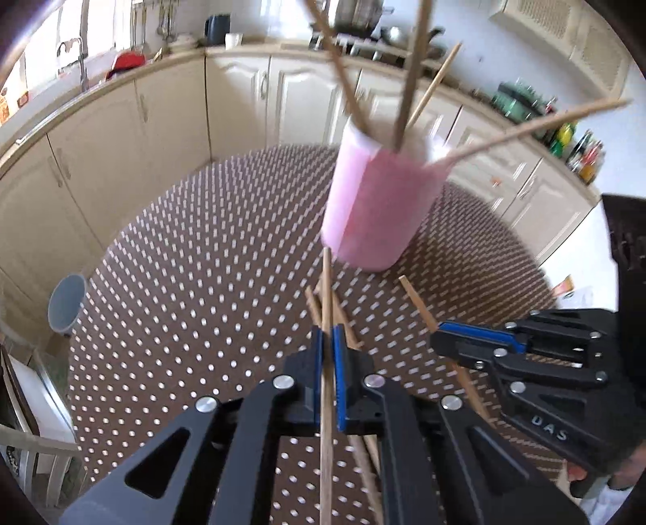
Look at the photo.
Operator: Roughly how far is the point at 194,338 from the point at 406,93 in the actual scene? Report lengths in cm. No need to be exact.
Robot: 19 centimetres
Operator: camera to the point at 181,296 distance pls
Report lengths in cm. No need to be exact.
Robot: 17 centimetres
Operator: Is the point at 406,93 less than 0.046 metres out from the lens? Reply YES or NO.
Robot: NO
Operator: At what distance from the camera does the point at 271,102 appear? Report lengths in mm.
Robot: 936 millimetres
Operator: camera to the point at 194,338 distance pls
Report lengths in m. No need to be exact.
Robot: 0.15 metres
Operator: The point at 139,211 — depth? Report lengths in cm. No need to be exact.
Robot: 94 centimetres
